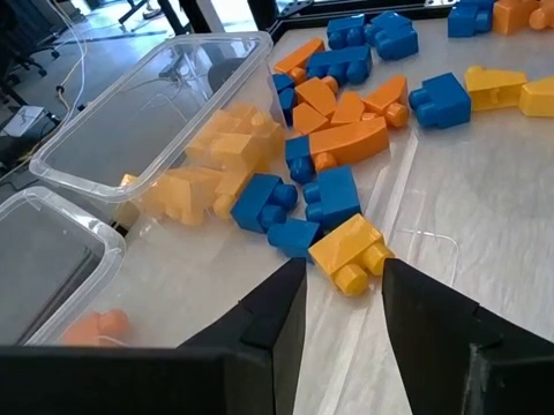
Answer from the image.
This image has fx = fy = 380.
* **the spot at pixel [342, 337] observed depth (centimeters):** 32.5
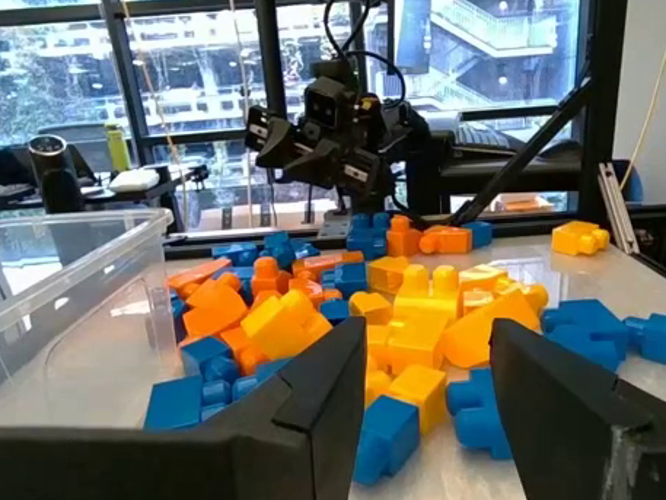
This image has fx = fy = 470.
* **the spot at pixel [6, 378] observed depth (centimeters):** 27.7
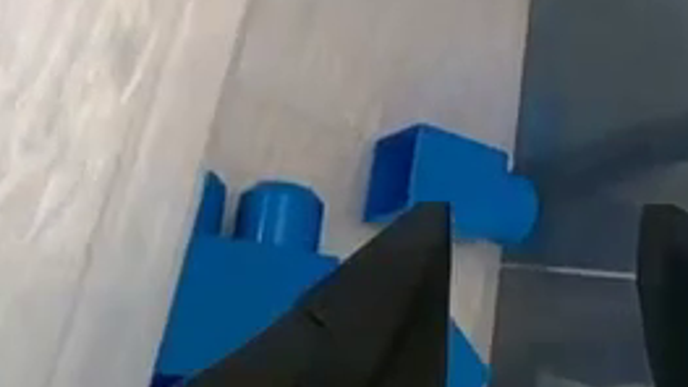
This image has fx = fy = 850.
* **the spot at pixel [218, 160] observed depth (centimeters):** 28.7
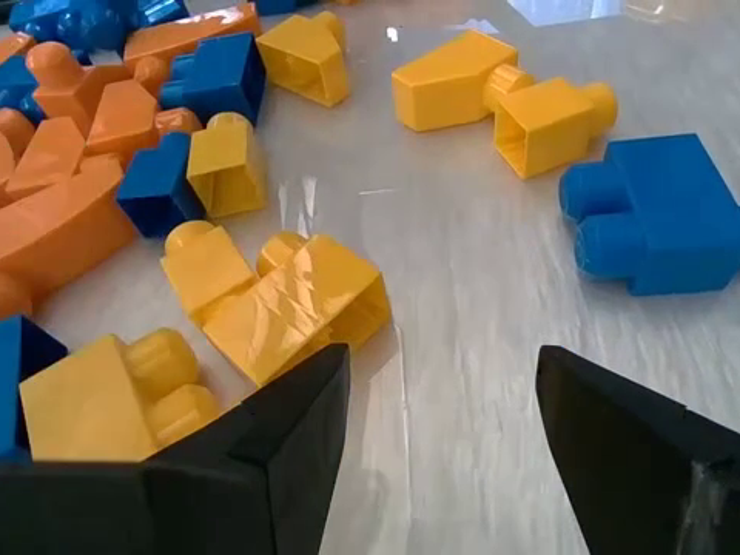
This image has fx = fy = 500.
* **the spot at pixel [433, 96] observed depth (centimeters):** 27.4
